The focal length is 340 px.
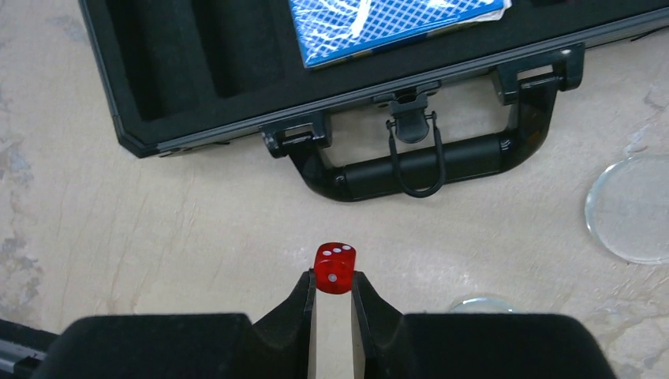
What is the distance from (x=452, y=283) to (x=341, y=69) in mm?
154

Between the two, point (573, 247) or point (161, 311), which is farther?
point (161, 311)

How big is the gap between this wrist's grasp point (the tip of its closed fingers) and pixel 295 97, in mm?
91

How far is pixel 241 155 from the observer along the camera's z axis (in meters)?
0.243

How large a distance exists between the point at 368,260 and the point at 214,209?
11.9 centimetres

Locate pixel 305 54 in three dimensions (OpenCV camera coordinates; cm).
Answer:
(-1.6, -6.5, 16.1)

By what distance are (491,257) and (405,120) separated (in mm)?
108

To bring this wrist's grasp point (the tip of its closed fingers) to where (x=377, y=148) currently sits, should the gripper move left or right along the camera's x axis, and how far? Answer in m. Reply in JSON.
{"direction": "right", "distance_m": 0.026}

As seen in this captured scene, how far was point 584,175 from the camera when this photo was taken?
0.202m

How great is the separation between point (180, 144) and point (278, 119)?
61mm

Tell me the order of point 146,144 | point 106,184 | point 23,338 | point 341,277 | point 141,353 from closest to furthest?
1. point 141,353
2. point 341,277
3. point 146,144
4. point 106,184
5. point 23,338

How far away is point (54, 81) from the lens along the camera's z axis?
263 mm

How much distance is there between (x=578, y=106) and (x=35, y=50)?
38.5 cm

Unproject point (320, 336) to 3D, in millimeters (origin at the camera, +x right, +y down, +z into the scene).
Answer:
(-15, 106, 253)

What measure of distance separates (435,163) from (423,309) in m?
0.105

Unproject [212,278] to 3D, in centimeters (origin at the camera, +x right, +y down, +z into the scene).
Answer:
(-9.9, 6.5, 26.4)

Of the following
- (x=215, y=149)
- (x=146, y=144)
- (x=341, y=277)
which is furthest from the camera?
(x=215, y=149)

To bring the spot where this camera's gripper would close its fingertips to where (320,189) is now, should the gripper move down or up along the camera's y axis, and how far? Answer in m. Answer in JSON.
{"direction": "up", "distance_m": 0.039}

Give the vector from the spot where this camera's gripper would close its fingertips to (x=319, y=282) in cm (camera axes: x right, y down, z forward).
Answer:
(-0.7, 0.2, 0.3)

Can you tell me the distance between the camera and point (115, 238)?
0.276m

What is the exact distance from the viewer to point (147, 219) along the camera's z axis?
0.875 ft

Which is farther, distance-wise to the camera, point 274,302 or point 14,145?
point 14,145

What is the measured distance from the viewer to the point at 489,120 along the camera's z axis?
205 mm

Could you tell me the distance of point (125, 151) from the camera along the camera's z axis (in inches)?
10.26

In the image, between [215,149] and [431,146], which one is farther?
[215,149]

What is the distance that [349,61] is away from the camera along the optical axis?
165mm

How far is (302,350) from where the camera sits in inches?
2.67
